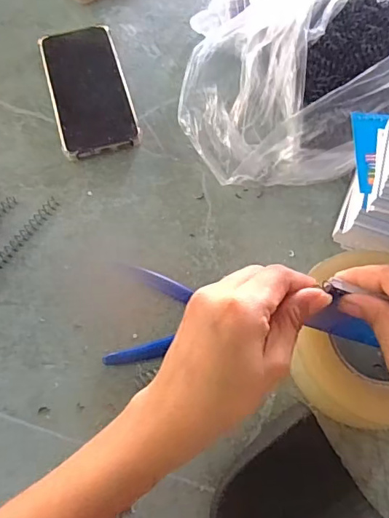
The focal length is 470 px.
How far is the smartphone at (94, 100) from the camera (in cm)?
51.4
